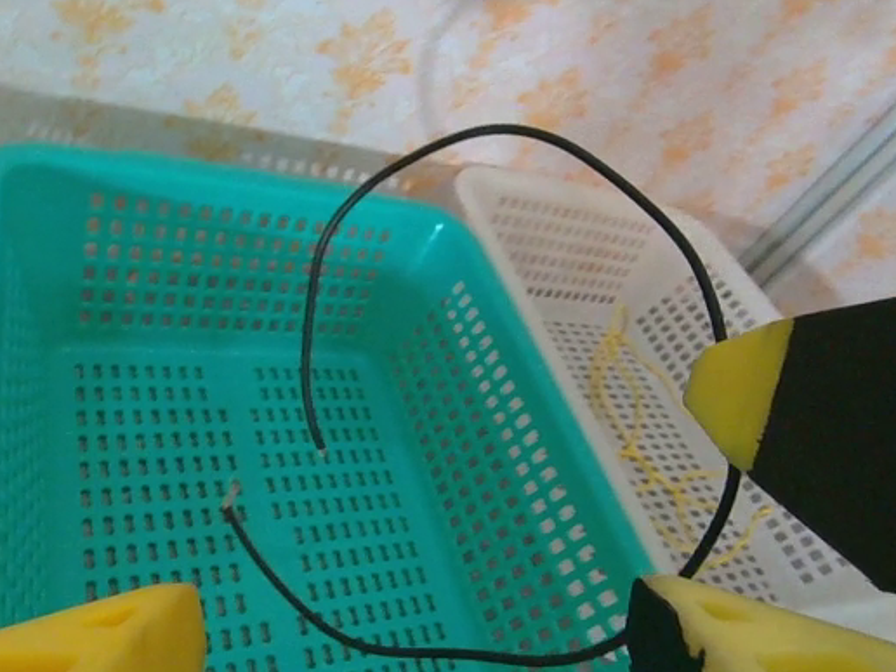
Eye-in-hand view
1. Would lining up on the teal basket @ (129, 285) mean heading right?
No
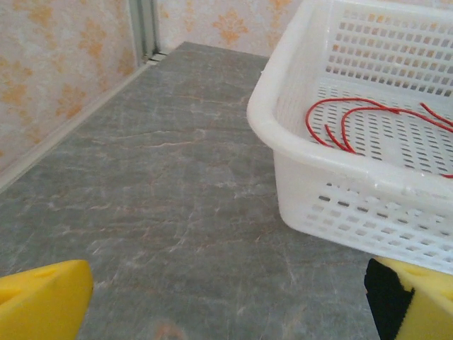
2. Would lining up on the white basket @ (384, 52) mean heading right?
Yes
